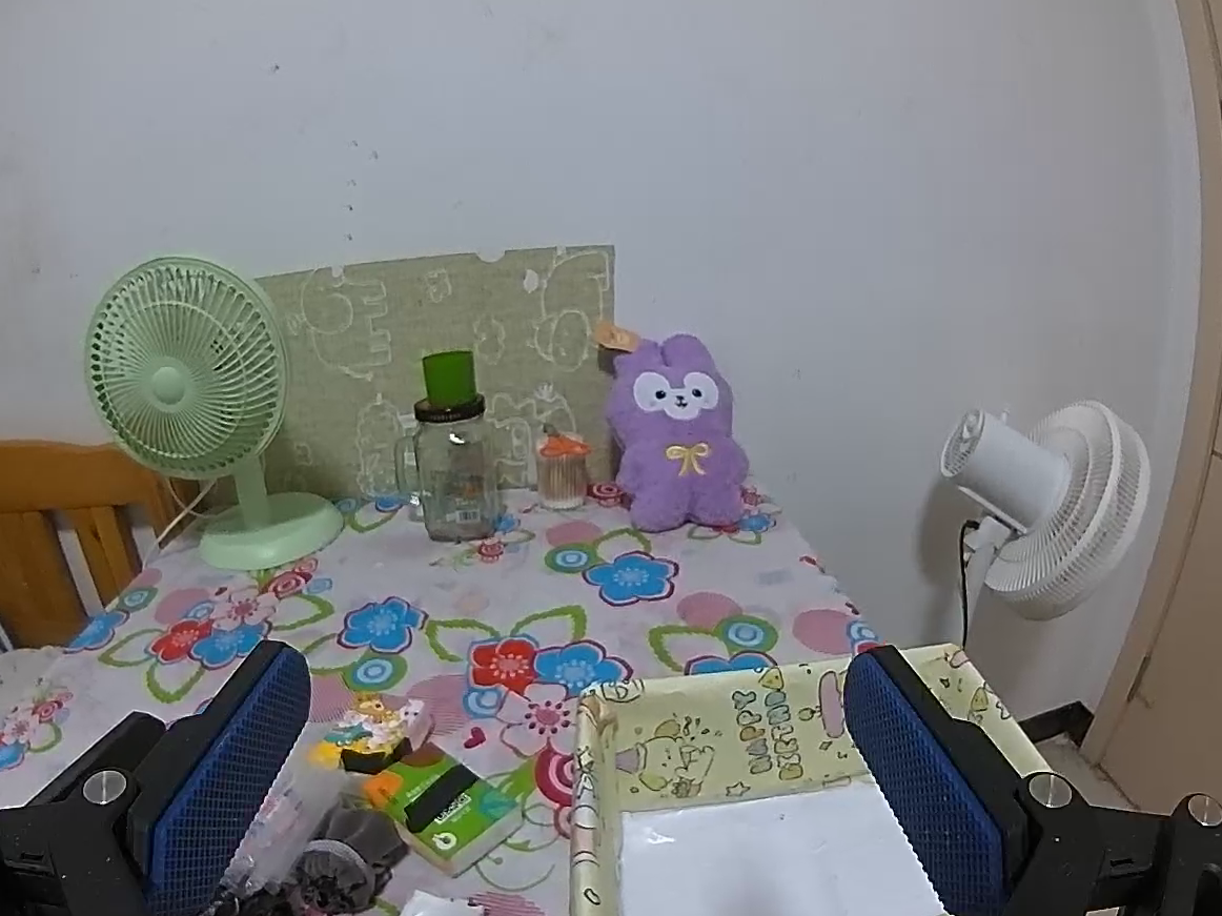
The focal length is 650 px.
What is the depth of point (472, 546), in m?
0.642
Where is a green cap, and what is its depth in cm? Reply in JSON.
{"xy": [449, 373], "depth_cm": 61.3}
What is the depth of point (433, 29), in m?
0.601
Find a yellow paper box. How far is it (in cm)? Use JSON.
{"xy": [665, 744], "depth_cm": 28.8}
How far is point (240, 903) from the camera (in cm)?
21.5
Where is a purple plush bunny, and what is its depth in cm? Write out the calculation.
Pixel: (671, 402)
Opposite edges: (621, 442), (731, 425)
Size in the image = sqrt((731 - 621)^2 + (442 - 425)^2) = 111 px
True size ≈ 11.8 cm
Distance from the camera = focal length * true size / size in the image = 650 * 11.8 / 111 = 69.1 cm
